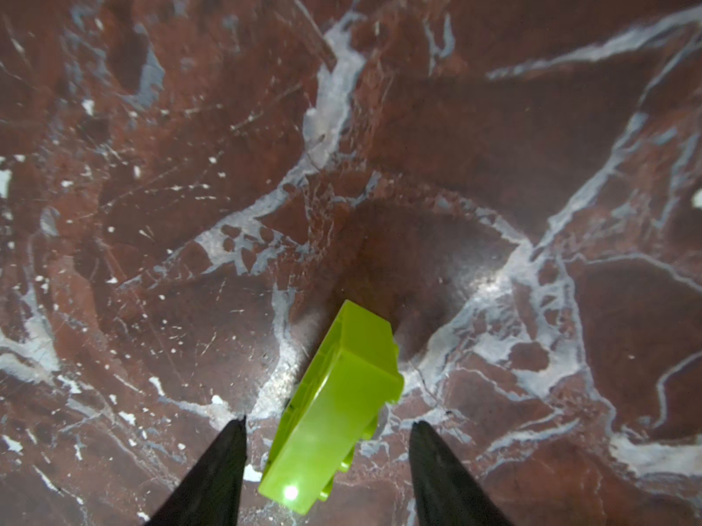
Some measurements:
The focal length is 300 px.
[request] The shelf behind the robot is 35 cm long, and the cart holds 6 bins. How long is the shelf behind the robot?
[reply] The shelf behind the robot is 35 cm long.
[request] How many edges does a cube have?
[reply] Twelve edges
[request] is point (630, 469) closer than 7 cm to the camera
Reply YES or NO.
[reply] NO
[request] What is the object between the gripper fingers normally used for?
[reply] It is normally used for building things by snapping it together with other pieces.
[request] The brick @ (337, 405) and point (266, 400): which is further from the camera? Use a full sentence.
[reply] In terms of distance to the camera, between the brick @ (337, 405) and point (266, 400) the larger belongs to point (266, 400).
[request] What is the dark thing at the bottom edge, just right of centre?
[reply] A gripper finger
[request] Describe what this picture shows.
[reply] A bright green toy brick lies on its side on a reddish-brown marble surface with pale veins, between two dark gripper fingers.
